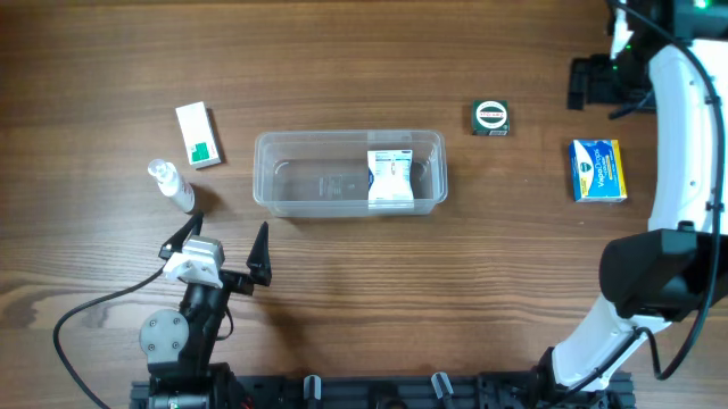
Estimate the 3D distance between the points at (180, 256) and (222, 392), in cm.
18.4
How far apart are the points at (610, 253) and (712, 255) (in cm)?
8.8
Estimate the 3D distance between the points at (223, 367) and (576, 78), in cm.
61.1
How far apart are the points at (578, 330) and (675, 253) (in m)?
0.235
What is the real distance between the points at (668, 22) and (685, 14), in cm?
1.5
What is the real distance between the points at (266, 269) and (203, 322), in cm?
11.3
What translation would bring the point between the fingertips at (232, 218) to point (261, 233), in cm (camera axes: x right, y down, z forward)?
4.6, 2.0, -2.5
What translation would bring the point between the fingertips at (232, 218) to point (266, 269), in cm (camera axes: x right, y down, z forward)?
5.1, 7.2, -1.3
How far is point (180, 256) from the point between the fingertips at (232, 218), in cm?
9.2
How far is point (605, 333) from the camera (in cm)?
57.0
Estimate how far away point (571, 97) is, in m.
0.696
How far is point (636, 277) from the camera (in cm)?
47.3
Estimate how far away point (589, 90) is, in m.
0.666
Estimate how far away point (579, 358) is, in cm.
63.0
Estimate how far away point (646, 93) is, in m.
0.632
